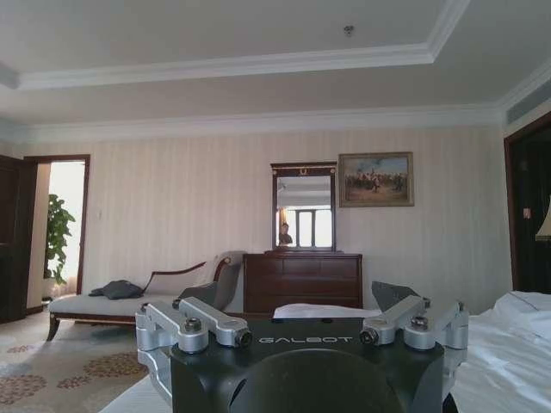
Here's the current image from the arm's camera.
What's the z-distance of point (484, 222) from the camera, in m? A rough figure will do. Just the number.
3.50
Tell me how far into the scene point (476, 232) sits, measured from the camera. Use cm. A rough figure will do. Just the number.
350
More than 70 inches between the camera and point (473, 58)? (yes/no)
yes
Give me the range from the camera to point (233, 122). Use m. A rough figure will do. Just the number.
3.95
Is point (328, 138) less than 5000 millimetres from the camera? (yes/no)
yes
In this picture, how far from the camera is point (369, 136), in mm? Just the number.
3757
